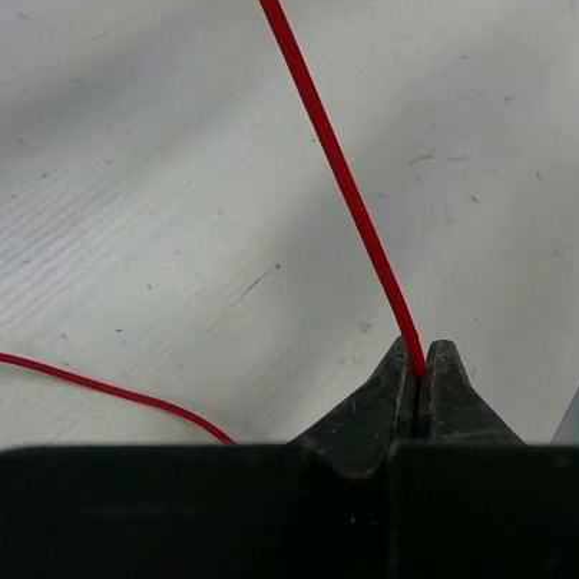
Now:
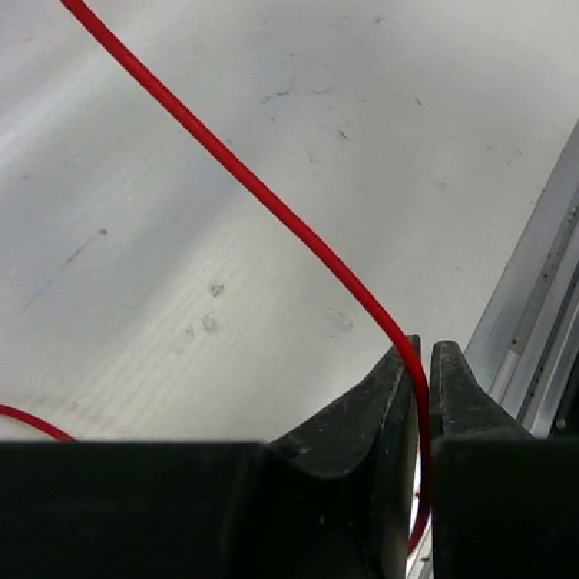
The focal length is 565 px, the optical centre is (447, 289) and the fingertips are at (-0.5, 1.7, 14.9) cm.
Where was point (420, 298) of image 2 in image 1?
[532, 354]
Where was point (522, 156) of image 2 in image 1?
out of view
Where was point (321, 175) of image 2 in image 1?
[455, 233]
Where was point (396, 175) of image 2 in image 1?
[517, 240]
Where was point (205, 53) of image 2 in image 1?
[365, 116]
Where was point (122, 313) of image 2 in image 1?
[287, 339]
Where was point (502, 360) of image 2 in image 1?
out of view
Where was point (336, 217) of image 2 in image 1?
[465, 273]
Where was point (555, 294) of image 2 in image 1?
out of view
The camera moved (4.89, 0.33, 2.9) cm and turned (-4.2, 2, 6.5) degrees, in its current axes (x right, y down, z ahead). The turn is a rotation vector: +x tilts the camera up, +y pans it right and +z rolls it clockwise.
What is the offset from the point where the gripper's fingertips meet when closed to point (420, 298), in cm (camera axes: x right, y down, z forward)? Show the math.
Same point in image 1: (532, 354)
Lens distortion: small
Without the rotation = (532, 354) rotated by (4.2, -2, -6.5) degrees = (516, 303)
Shift in x = 516 - 420 = 96 px
Pixels from centre = 516 - 447 = 69 px
Depth = (focal length * move right - pixels from centre * move ahead) / shift = (565 * 4.89 - 69 * 2.9) / 96 = (2762.85 - 200.1) / 96 = 2562.75 / 96 = 26.7 cm
Right of the camera = (x - centre x) * depth / focal length = (420 - 447) * 26.7 / 565 = -1.3 cm
Down from the camera = (y - centre y) * depth / focal length = (298 - 289) * 26.7 / 565 = 0.4 cm
Offset = (right, down, depth) - fingertips = (-1.3, 0.4, 26.7) - (-0.5, 1.7, 14.9) = (-0.8, -1.3, 11.8) cm
If I closed now, would that point be between the fingertips? no
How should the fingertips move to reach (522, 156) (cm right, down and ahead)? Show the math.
Same point in image 1: out of view, so can't triangulate
Estimated depth: about 32.3 cm
Right of the camera = (x - centre x) * depth / focal length = (522 - 447) * 32.3 / 565 = 4.3 cm
Down from the camera = (y - centre y) * depth / focal length = (156 - 289) * 32.3 / 565 = -7.6 cm
Offset = (right, down, depth) - fingertips = (4.3, -7.6, 32.3) - (-0.5, 1.7, 14.9) = (4.8, -9.3, 17.4) cm
If I closed now, would that point be between the fingertips? no
